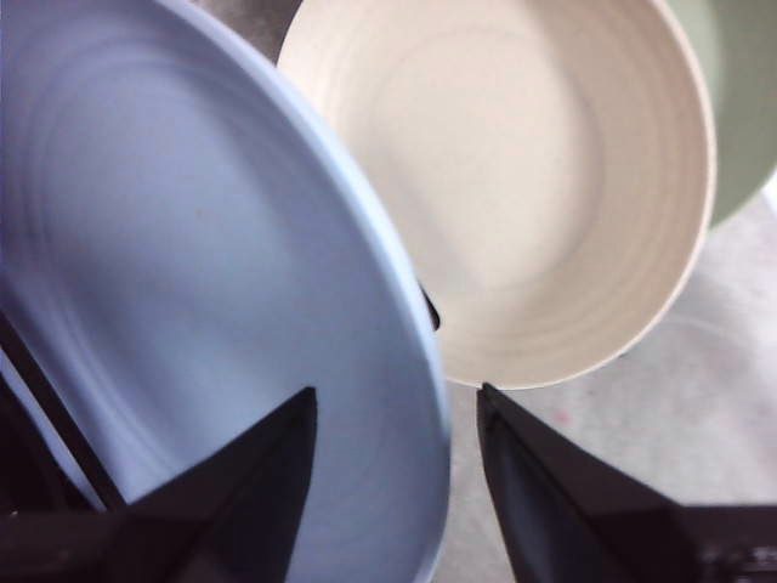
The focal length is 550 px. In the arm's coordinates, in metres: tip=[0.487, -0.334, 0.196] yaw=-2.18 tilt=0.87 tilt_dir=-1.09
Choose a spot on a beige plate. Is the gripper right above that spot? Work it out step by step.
Beige plate: at (529, 136)
Spot straight below the gripper: (339, 442)
Offset right in the picture ~ 0.081 m
Offset up in the picture ~ 0.131 m
Picture right, in the arm's axes = (cos(yaw), sin(yaw)) = (cos(-2.18), sin(-2.18)) = (-0.572, -0.820)
Picture up, in the arm's axes = (-sin(yaw), cos(yaw)) = (0.820, -0.572)
Move = offset right * picture right + offset up * picture up = 0.081 * (-0.572, -0.820) + 0.131 * (0.820, -0.572) = (0.061, -0.141) m
Goal = tip + move = (0.487, -0.334) + (0.061, -0.141) = (0.548, -0.475) m
Length of the move = sqrt(0.061**2 + (-0.141)**2) = 0.154 m
Lined up (within 0.02 m)? 0.154 >= 0.02, so no
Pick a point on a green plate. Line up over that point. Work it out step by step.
Green plate: at (746, 96)
Spot straight below the gripper: (339, 442)
Offset right in the picture ~ 0.226 m
Offset up in the picture ~ 0.197 m
Picture right, in the arm's axes = (cos(yaw), sin(yaw)) = (cos(-2.18), sin(-2.18)) = (-0.572, -0.820)
Picture up, in the arm's axes = (-sin(yaw), cos(yaw)) = (0.820, -0.572)
Move = offset right * picture right + offset up * picture up = 0.226 * (-0.572, -0.820) + 0.197 * (0.820, -0.572) = (0.032, -0.298) m
Goal = tip + move = (0.487, -0.334) + (0.032, -0.298) = (0.519, -0.632) m
Length of the move = sqrt(0.032**2 + (-0.298)**2) = 0.300 m
Already lined up (within 0.02 m)? 0.300 >= 0.02, so no
